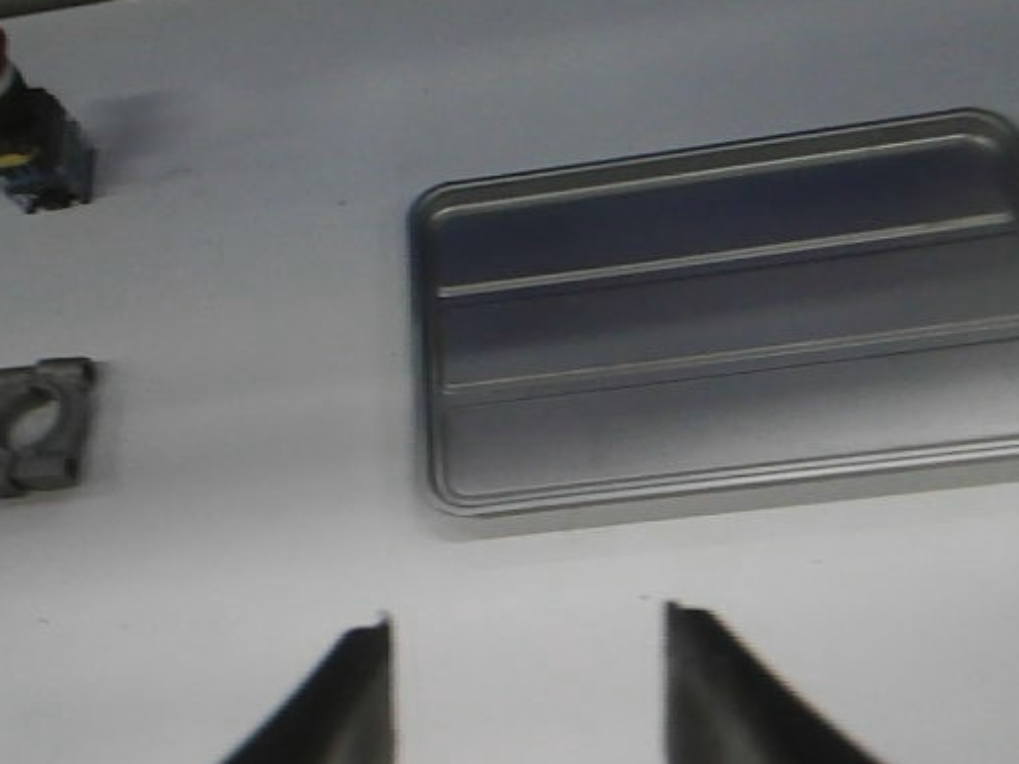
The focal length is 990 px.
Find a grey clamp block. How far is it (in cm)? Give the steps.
Pixel: (1, 471)
Endpoints: (18, 497), (42, 359)
Span in pixels = sqrt((42 - 18)^2 + (497 - 359)^2) = 140 px
Real span ≈ 5.4 cm
Depth = focal length * real span / span in pixels = 990 * 5.4 / 140 = 38.2 cm
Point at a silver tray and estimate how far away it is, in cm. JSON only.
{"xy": [831, 302], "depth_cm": 36.5}
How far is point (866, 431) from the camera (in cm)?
34.0
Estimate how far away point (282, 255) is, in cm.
41.3
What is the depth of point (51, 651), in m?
0.346
